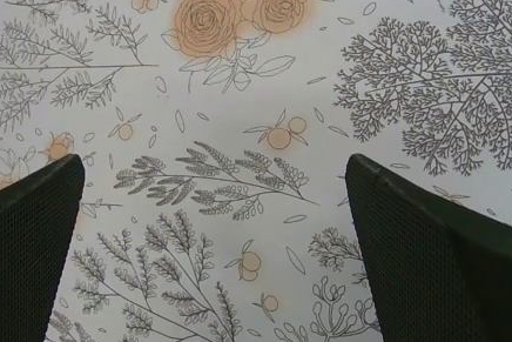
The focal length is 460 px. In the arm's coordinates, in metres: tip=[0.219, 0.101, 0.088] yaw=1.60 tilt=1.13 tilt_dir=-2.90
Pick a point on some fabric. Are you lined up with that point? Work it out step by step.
Fabric: pixel (213, 7)
Going straight down, the gripper lands at: (282, 179)
Offset right in the picture ≈ -0.036 m
Offset up in the picture ≈ 0.093 m
Picture right, in the arm's axes = (cos(yaw), sin(yaw)) = (cos(1.60), sin(1.60)) = (-0.029, 1.000)
Picture up, in the arm's axes = (-sin(yaw), cos(yaw)) = (-1.000, -0.029)
Move = offset right * picture right + offset up * picture up = -0.036 * (-0.029, 1.000) + 0.093 * (-1.000, -0.029) = (-0.092, -0.039) m
New position = tip + move = (0.219, 0.101) + (-0.092, -0.039) = (0.127, 0.062) m
Distance to move = sqrt((-0.092)^2 + (-0.039)^2) = 0.100 m
Lined up (within 0.02 m)? 0.100 >= 0.02, so no
